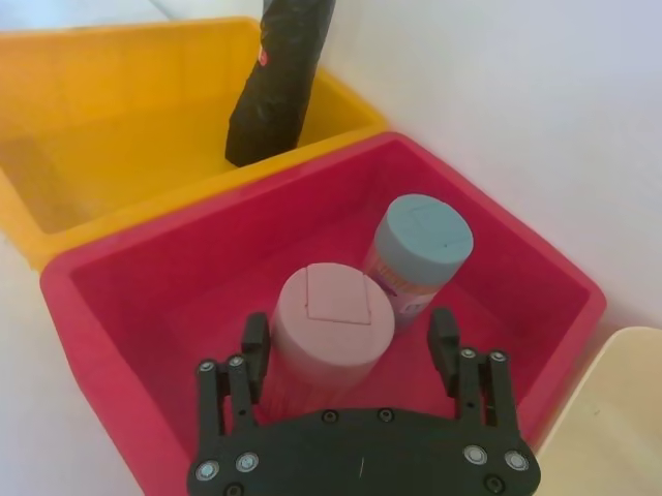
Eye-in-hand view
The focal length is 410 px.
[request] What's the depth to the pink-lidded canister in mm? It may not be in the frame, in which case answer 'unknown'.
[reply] 161
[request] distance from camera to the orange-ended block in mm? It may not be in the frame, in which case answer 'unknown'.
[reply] unknown
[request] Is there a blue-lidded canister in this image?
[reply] Yes
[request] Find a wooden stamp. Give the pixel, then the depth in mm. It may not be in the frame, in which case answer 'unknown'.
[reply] unknown
